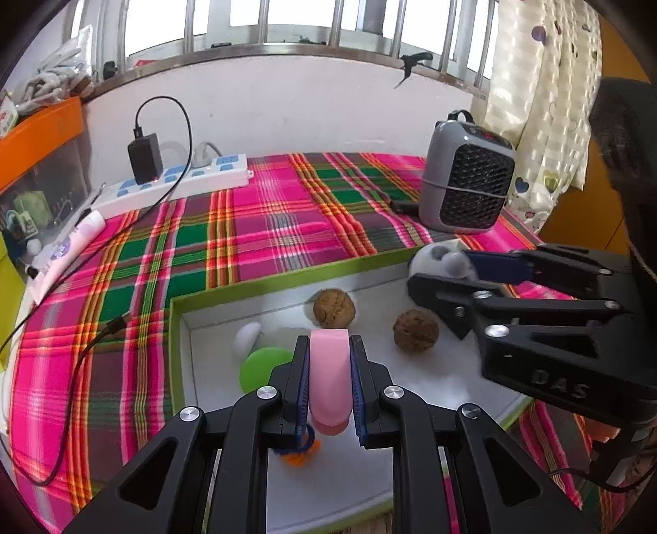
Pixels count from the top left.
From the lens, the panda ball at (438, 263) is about 13 cm away.
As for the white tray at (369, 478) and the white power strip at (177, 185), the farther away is the white power strip.
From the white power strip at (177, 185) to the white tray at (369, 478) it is 36 cm.
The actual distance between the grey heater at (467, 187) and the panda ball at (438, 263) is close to 15 cm.
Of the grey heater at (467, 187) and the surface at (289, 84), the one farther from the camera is the surface at (289, 84).
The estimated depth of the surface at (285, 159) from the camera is 39 cm.
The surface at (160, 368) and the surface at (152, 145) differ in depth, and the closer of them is the surface at (160, 368).
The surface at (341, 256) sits 23 cm from the camera.
